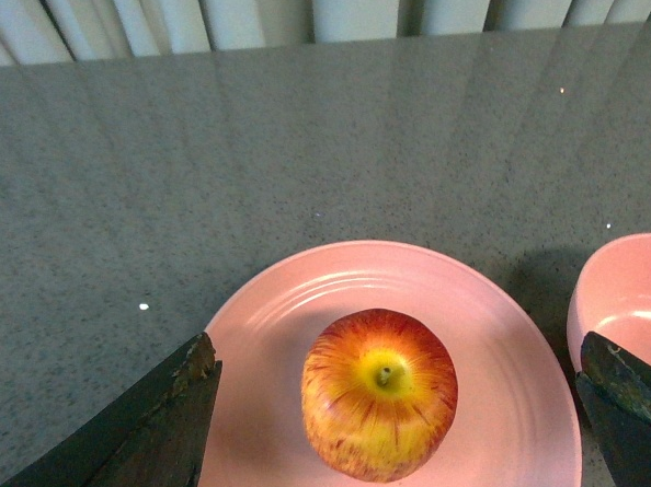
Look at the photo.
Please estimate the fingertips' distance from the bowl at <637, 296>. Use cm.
24.4cm
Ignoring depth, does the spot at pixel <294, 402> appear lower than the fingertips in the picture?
yes
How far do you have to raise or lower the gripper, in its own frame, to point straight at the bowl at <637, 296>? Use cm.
down 9.5cm
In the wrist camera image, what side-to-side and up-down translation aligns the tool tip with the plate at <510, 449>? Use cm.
right 7.3cm / down 13.3cm
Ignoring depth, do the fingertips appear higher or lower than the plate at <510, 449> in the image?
higher
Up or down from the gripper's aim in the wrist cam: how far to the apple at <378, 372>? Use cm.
down 6.7cm
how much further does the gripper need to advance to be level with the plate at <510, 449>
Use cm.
6.4cm
